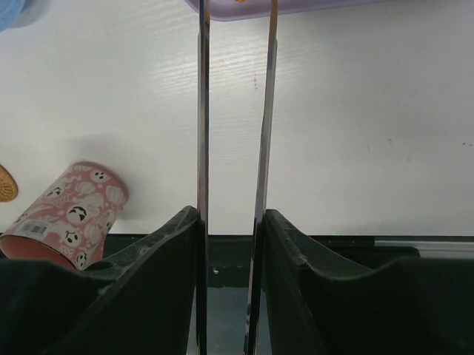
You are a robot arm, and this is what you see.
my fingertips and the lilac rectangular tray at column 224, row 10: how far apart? 6.2 inches
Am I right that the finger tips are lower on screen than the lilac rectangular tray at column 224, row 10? yes
